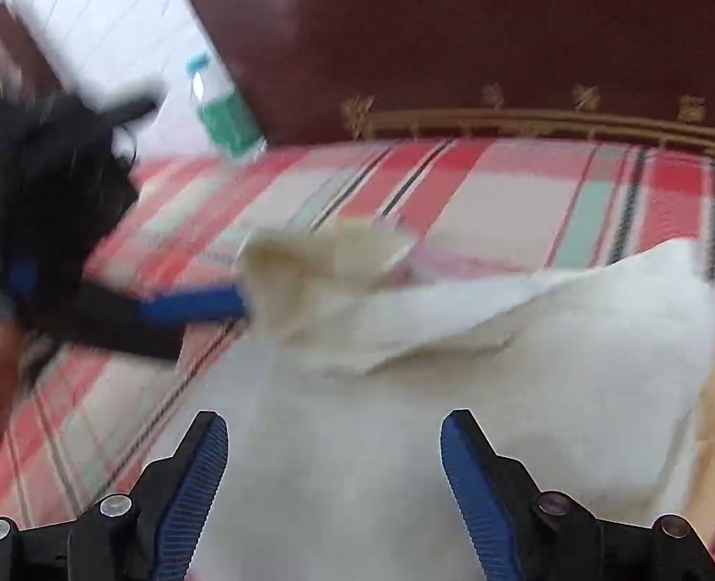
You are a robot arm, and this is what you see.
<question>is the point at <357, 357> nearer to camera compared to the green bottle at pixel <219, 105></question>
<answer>Yep</answer>
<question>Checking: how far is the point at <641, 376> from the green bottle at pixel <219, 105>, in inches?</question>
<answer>Close to 20.2 inches.</answer>
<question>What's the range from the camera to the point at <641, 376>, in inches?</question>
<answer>5.1 inches.</answer>
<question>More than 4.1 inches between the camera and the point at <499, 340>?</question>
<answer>Yep</answer>
